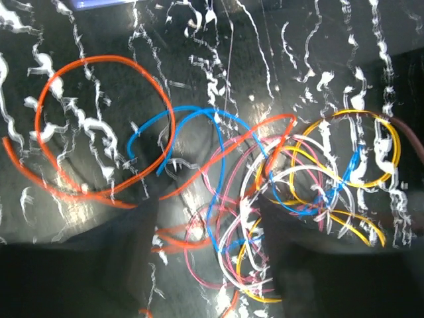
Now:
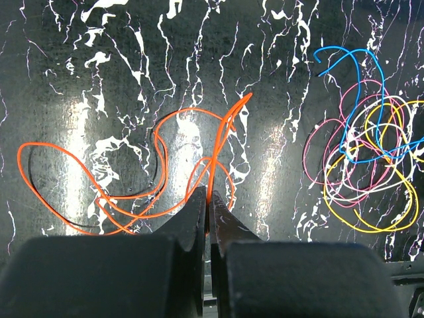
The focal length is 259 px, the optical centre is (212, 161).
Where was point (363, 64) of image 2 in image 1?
[217, 120]
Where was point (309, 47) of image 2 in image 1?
[118, 146]
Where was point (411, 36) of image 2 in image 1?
[271, 49]
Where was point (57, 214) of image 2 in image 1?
out of view
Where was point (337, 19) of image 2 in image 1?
[143, 87]
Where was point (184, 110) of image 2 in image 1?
out of view
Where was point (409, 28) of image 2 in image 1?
[262, 41]
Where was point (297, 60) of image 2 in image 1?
[111, 170]
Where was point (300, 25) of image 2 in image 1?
[88, 127]
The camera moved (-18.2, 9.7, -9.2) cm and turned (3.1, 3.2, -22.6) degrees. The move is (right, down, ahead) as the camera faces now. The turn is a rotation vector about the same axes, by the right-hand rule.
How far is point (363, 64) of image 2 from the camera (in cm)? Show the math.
Match in image 1: (217, 120)
Lens distortion: small
Without the rotation = (217, 120) rotated by (-3.1, -3.2, 22.6) degrees = (215, 136)
Parallax in x = 215 - 363 = -148 px
Pixels from centre = 215 - 212 = 3 px
Depth = (focal length * move right - pixels from centre * move ahead) / parallax = (259 * (-18.2) - 3 * (-9.2)) / (-148) = (-4713.8 - (-27.6)) / (-148) = -4686.2 / (-148) = 31.7 cm
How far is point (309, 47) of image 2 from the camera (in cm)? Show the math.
Match in image 1: (118, 146)
Lens distortion: small
Without the rotation = (118, 146) rotated by (-3.1, -3.2, 22.6) degrees = (113, 121)
Parallax in x = 113 - 309 = -196 px
Pixels from centre = 113 - 212 = -99 px
Depth = (focal length * move right - pixels from centre * move ahead) / parallax = (259 * (-18.2) - (-99) * (-9.2)) / (-196) = (-4713.8 - 910.8) / (-196) = -5624.6 / (-196) = 28.7 cm
